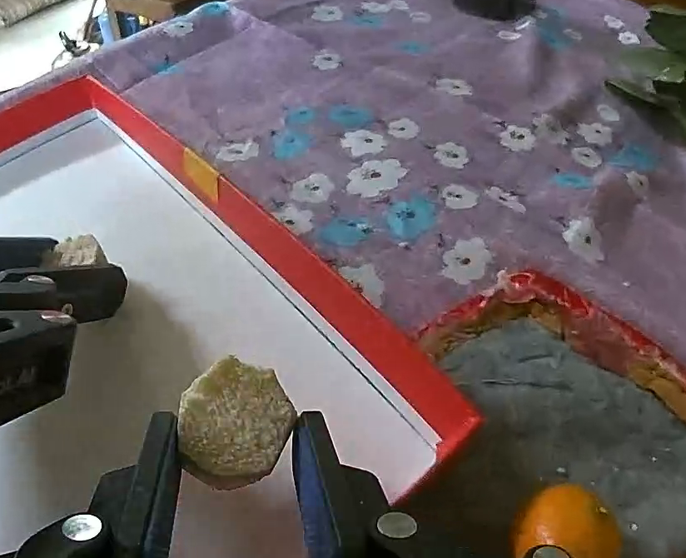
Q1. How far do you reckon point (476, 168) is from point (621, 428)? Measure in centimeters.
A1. 13.7

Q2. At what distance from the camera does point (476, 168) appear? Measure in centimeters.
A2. 23.8

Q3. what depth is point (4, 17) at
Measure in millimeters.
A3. 2229

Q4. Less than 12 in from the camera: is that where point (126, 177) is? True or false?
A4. true

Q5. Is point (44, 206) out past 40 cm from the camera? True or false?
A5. false

